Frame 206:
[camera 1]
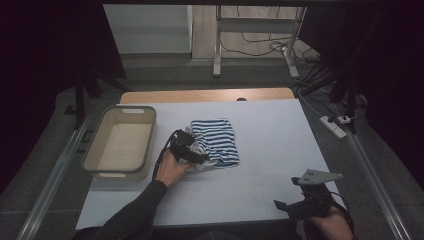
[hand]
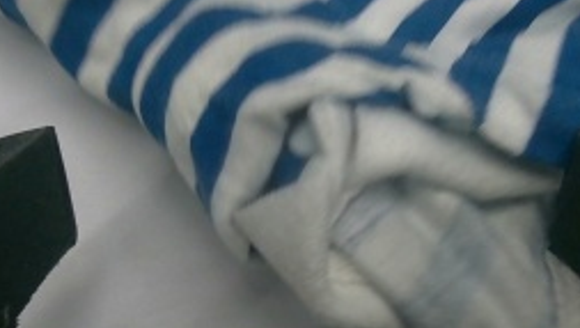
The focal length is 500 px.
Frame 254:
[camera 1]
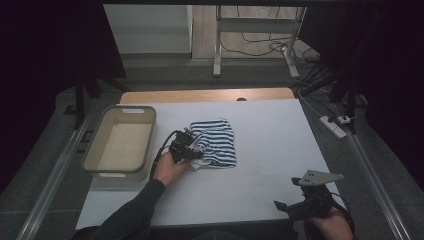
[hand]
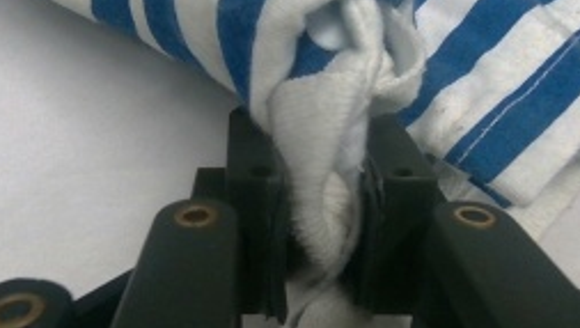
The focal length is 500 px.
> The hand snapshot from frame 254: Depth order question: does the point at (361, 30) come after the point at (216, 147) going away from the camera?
No
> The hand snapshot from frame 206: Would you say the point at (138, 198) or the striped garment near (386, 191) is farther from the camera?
The point at (138, 198)
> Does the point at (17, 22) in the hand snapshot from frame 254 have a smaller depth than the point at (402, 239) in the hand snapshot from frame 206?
No
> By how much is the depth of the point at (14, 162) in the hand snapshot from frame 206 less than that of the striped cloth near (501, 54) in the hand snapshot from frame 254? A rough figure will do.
2 cm
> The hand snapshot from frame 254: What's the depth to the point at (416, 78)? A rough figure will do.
~8 cm
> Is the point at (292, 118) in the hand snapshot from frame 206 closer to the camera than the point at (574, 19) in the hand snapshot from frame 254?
Yes
